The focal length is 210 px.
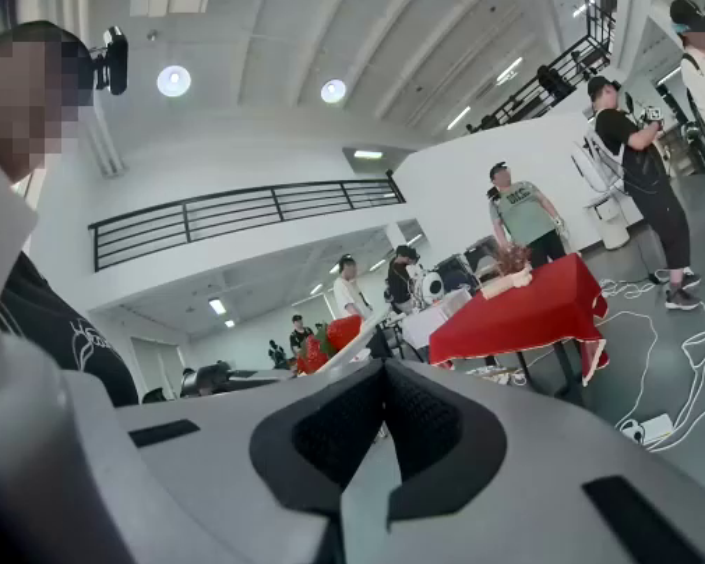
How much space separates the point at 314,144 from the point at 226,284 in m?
3.413

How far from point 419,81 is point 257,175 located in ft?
15.738

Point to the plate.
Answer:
(363, 342)

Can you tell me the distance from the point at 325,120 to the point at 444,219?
380.9 centimetres

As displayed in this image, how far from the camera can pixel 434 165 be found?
12.159 ft

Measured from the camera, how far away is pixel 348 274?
2.479 meters

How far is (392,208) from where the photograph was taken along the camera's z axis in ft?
14.238

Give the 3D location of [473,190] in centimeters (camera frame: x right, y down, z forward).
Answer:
(218.1, -165.0, 319.2)

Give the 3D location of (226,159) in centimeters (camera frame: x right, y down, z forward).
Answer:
(-239.3, -216.1, 329.4)

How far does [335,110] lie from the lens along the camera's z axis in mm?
4562

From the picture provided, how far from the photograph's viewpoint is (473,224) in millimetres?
3366

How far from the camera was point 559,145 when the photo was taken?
5.974 ft

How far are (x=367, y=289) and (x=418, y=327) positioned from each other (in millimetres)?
3253

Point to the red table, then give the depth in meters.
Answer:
(527,306), 0.639 meters

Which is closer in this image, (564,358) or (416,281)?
(564,358)

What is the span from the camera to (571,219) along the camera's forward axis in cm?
202.0

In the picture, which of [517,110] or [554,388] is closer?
[554,388]

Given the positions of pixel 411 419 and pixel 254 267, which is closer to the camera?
pixel 411 419

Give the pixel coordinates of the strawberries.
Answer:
(314, 342)

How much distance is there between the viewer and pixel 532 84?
7.776 feet
